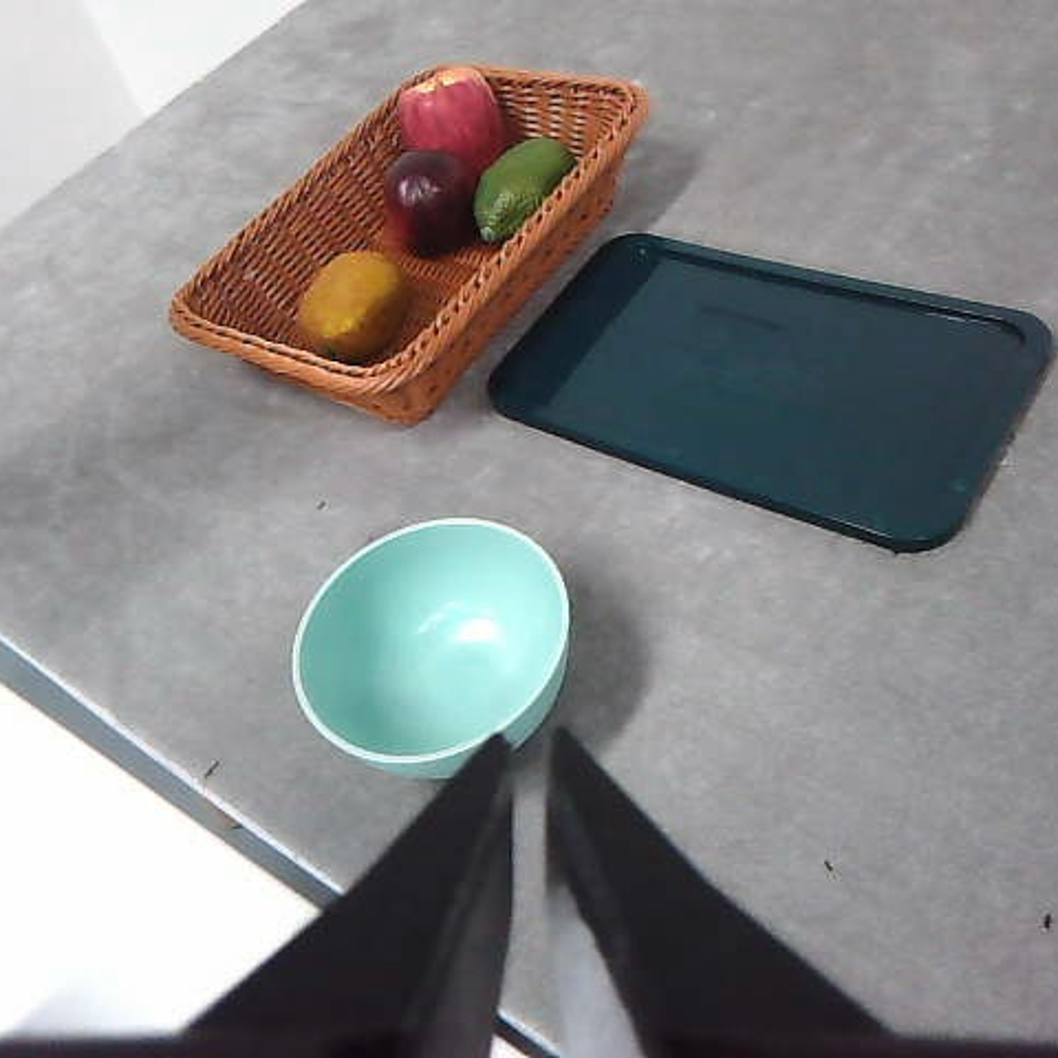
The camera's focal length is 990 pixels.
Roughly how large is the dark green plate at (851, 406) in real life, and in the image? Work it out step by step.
Actual size: about 26.8 cm
Edges: (559, 298), (1004, 446)
Size in pixels = sqrt((1004 - 559)^2 + (446 - 298)^2) = 469 px
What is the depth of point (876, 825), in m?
0.380
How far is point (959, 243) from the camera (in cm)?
56.6
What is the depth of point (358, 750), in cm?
35.9
